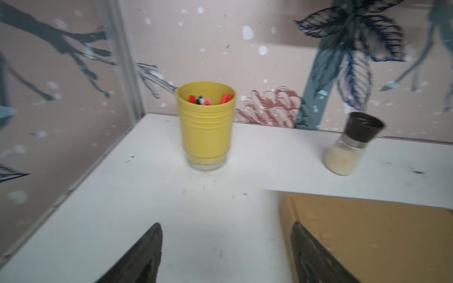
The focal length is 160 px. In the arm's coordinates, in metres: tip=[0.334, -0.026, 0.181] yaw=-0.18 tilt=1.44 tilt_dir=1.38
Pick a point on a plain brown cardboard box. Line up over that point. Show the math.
Plain brown cardboard box: pixel (389, 241)
Spot straight below the gripper: below the image
Offset right in the image ~ 0.238 m
Offset up in the image ~ 0.055 m
Image right, in the arm's axes = (cos(yaw), sin(yaw)) = (cos(-0.18), sin(-0.18)) = (0.984, -0.179)
Image up, in the arm's axes = (-sin(yaw), cos(yaw)) = (0.179, 0.984)
Move = offset right * image right + offset up * image up = 0.238 * (0.984, -0.179) + 0.055 * (0.179, 0.984) = (0.244, 0.012) m
Target = tip + move = (0.334, -0.026) + (0.244, 0.012) = (0.578, -0.014) m
Length of the move = sqrt(0.244**2 + 0.012**2) = 0.244 m
Lined up to begin with (within 0.02 m)? 0.244 >= 0.02, so no
